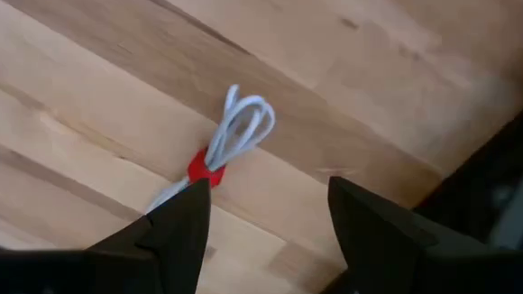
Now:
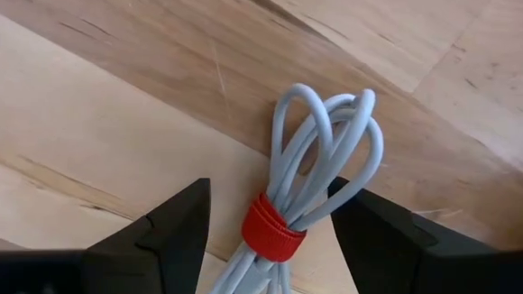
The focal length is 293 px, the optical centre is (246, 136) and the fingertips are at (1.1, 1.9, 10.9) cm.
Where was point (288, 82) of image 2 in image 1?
[234, 82]
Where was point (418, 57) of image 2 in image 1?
[313, 69]
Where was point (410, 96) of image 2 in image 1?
[311, 91]
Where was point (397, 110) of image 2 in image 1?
[303, 100]
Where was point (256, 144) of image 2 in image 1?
[215, 117]
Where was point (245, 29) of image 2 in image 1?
[211, 52]
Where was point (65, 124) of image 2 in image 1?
[107, 104]
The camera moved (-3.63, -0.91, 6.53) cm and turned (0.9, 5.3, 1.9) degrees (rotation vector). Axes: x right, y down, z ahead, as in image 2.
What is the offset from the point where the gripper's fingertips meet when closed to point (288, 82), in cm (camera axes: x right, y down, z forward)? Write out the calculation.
In image 1: (234, 82)
Lens distortion: small
Without the rotation = (234, 82) rotated by (-0.9, -5.3, -1.9) degrees = (205, 87)
Shift in x = 205 - 288 = -83 px
Pixels from centre = 205 - 246 = -41 px
Depth = (focal length · move right - pixels from centre · move ahead) / shift = (293 · (-3.63) - (-41) · 6.53) / (-83) = (-1063.59 - (-267.73)) / (-83) = -795.86 / (-83) = 9.6 cm
Right of the camera = (x - centre x) · depth / focal length = (288 - 246) · 9.6 / 293 = 1.4 cm
Down from the camera = (y - centre y) · depth / focal length = (82 - 136) · 9.6 / 293 = -1.8 cm
From the fingertips = (right, down, depth) - fingertips = (1.4, -1.8, 9.6) - (1.1, 1.9, 10.9) = (0.3, -3.7, -1.3) cm
Between the fingers? no
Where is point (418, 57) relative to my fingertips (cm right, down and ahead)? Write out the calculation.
In image 1: (313, 69)
Lens distortion: small
Without the rotation = (313, 69) rotated by (-0.9, -5.3, -1.9) degrees = (283, 73)
Shift in x = 283 - 418 = -135 px
Pixels from centre = 283 - 246 = 37 px
Depth = (focal length · move right - pixels from centre · move ahead) / shift = (293 · (-3.63) - 37 · 6.53) / (-135) = (-1063.59 - 241.61) / (-135) = -1305.2 / (-135) = 9.7 cm
Right of the camera = (x - centre x) · depth / focal length = (418 - 246) · 9.7 / 293 = 5.7 cm
Down from the camera = (y - centre y) · depth / focal length = (57 - 136) · 9.7 / 293 = -2.6 cm
From the fingertips = (right, down, depth) - fingertips = (5.7, -2.6, 9.7) - (1.1, 1.9, 10.9) = (4.6, -4.5, -1.2) cm
Between the fingers? no
